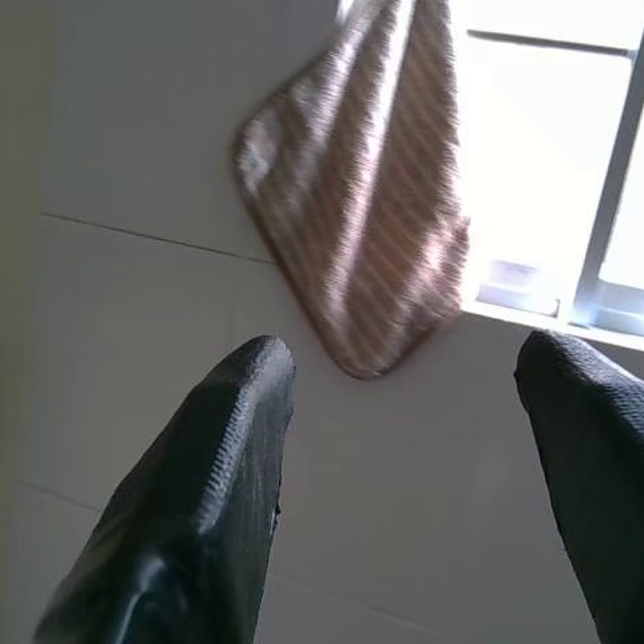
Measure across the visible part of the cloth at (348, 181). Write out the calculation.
True size ≈ 24.9 cm
Edges: (338, 31), (363, 378)
Apparent size = √((363 - 338)² + (378 - 31)²) = 348 px
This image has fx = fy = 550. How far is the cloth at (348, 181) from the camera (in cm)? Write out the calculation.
Distance from the camera = focal length × true size / apparent size = 550 × 24.9 / 348 = 39.4 cm
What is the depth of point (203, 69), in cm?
40.8
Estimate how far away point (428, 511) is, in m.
0.402
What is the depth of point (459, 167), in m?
0.405
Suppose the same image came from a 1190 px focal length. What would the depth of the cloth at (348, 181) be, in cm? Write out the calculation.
Distance from the camera = focal length × true size / apparent size = 1190 × 24.9 / 348 = 85.1 cm
